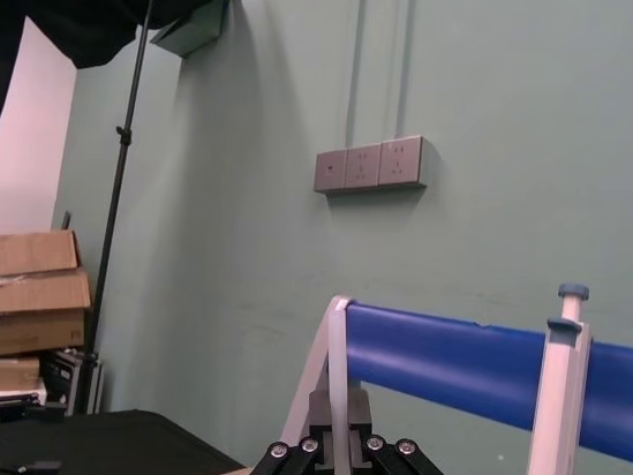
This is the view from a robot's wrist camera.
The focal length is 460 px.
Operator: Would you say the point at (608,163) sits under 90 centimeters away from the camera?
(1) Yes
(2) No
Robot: 1
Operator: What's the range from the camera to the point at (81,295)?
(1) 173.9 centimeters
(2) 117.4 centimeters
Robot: 1
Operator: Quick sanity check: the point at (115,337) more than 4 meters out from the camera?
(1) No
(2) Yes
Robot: 1
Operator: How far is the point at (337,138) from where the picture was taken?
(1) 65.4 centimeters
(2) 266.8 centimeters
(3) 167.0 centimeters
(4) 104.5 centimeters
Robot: 4
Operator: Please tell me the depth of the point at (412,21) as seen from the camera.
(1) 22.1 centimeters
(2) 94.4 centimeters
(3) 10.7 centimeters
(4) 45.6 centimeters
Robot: 2
